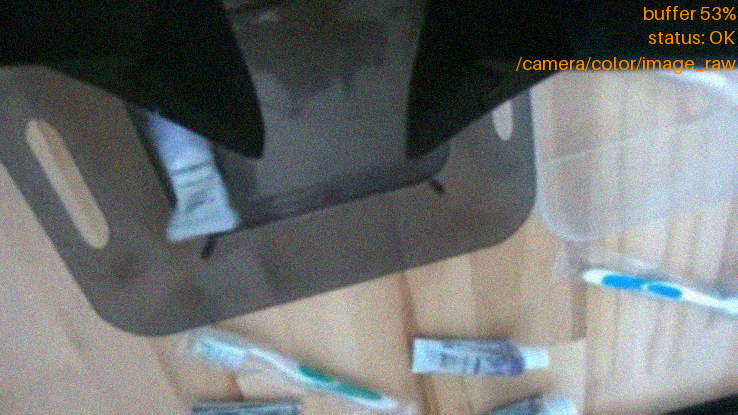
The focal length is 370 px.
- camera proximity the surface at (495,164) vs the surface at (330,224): The surface at (495,164)
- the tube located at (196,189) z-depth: 19.9 centimetres
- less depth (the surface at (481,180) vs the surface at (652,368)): The surface at (481,180)
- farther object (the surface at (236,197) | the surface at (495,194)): The surface at (236,197)
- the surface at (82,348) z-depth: 24.8 centimetres
